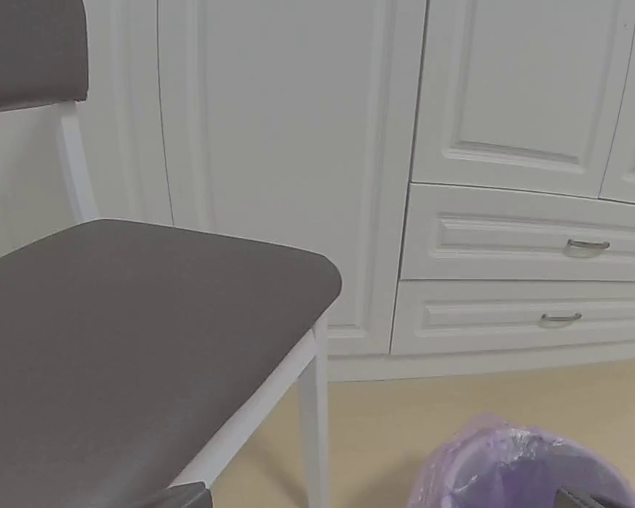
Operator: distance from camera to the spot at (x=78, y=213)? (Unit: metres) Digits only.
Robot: 0.48
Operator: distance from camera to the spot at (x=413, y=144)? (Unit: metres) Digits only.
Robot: 0.60
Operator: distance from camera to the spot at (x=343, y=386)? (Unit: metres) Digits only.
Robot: 0.80
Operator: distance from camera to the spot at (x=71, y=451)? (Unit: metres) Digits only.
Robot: 0.15
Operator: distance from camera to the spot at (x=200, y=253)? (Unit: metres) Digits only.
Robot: 0.35
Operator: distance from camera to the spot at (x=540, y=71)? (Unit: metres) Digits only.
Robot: 0.54
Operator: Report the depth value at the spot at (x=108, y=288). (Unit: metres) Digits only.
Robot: 0.29
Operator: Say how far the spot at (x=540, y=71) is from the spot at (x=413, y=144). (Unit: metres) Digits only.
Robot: 0.26
